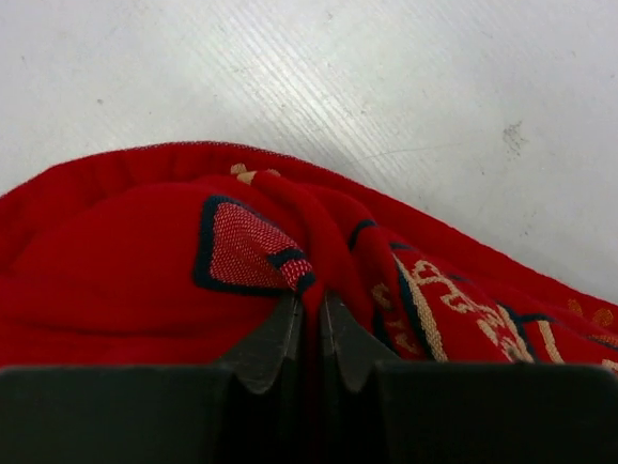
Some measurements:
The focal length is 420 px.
The point at (359, 238) is less than 0.3 meters from camera, true? (yes/no)
Answer:
yes
Estimate depth: the point at (94, 91).
Answer:
0.255 meters
Measure how far the point at (581, 63) and the point at (540, 194) are from each other.
Answer:
0.077 meters
distance from camera to the point at (531, 195)?
Answer:
0.252 meters
how far away is the point at (280, 99) from the camera in this shot
Answer:
0.251 meters
Please compute the straight-line distance between the point at (35, 81) and the point at (94, 91).
Answer:
0.037 meters
Taking 0.2 meters as the threshold, is the point at (35, 81) beyond it from the camera? (yes/no)
Answer:
yes
Give the depth of the point at (540, 194) relative to the camera.
Answer:
0.251 meters
